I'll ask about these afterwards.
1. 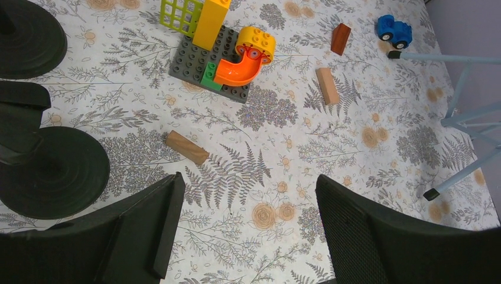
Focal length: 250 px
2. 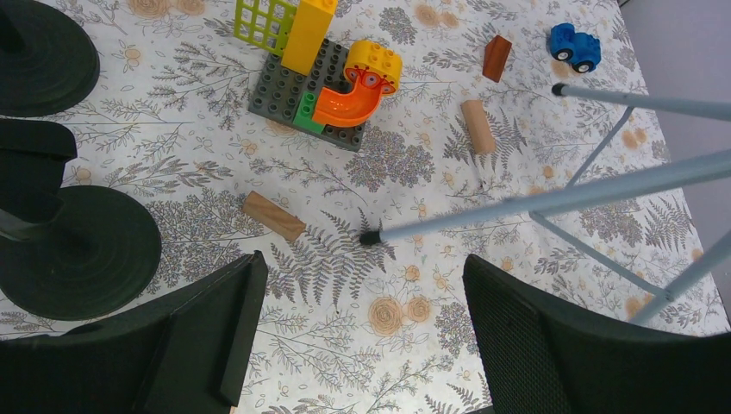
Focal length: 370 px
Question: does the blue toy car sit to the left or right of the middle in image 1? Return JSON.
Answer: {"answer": "right"}

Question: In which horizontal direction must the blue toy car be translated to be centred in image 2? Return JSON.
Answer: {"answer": "left"}

